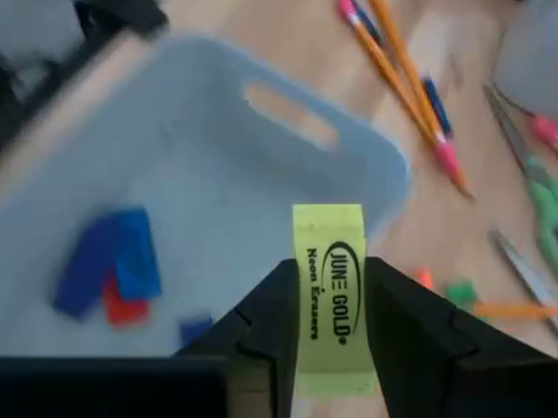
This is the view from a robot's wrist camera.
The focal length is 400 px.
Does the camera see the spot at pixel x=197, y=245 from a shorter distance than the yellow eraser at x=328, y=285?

nope

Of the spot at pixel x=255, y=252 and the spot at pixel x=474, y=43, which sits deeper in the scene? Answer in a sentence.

The spot at pixel x=474, y=43 is the farther one.

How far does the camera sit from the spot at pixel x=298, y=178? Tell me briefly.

About 24.6 cm from the camera.

